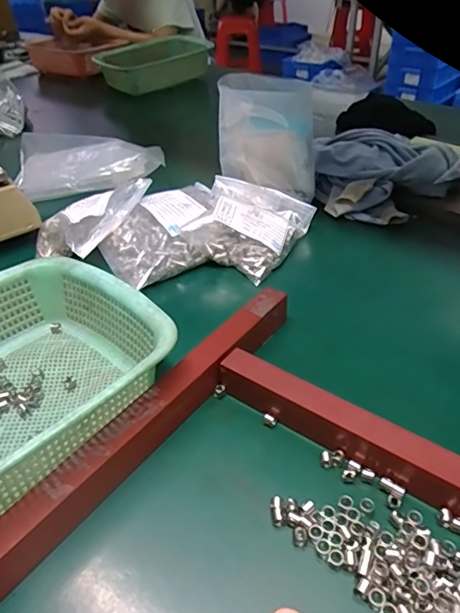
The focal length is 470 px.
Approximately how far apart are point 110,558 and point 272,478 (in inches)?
5.09

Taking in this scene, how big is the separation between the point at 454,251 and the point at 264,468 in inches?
16.09

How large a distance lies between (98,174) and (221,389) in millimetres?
499

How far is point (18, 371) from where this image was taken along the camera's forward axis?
460 mm

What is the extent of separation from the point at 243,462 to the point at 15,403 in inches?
8.57

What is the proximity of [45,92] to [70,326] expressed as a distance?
1290 mm

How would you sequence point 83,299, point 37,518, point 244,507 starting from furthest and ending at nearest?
point 83,299, point 244,507, point 37,518

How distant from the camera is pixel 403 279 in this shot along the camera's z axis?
0.599 metres

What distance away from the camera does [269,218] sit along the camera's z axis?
24.12 inches

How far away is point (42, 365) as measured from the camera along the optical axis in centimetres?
46.7

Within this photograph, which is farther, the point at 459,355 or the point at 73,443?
the point at 459,355

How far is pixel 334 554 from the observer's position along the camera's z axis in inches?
12.46

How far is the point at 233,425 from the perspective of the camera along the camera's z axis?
16.22 inches

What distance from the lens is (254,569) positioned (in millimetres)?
318

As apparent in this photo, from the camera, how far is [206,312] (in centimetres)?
60.5

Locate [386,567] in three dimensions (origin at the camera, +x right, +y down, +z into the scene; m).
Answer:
(0.101, 0.167, 0.302)

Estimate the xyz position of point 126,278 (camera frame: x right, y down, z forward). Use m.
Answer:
(-0.127, -0.034, 0.579)

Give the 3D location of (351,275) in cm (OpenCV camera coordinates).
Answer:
(15.5, -3.9, 60.3)

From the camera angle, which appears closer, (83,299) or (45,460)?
(45,460)

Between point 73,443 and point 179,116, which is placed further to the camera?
point 179,116

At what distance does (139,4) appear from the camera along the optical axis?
5.242 ft

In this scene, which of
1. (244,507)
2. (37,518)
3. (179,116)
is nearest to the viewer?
(37,518)

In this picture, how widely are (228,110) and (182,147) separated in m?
0.873
